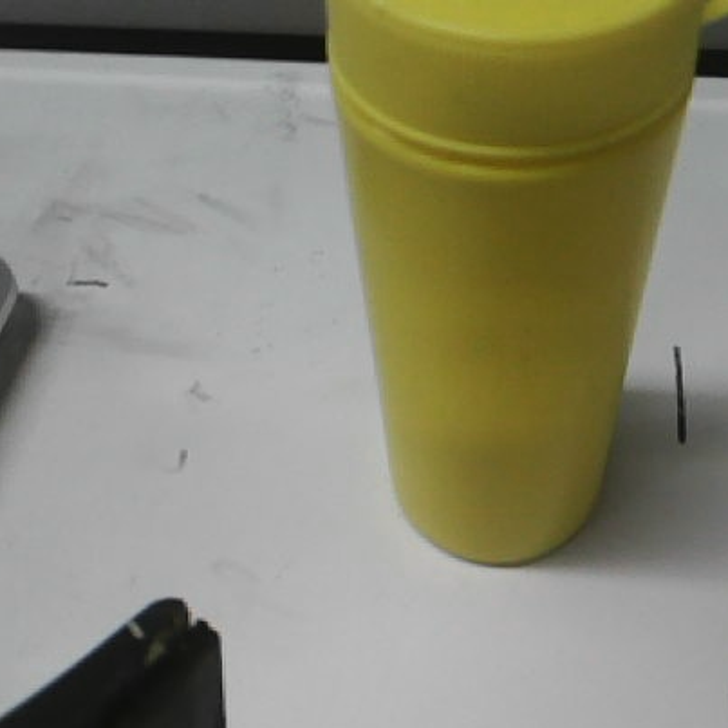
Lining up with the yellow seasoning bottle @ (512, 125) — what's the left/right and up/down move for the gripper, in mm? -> right: 5; up: 64
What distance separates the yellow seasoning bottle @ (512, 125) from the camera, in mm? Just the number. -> 135
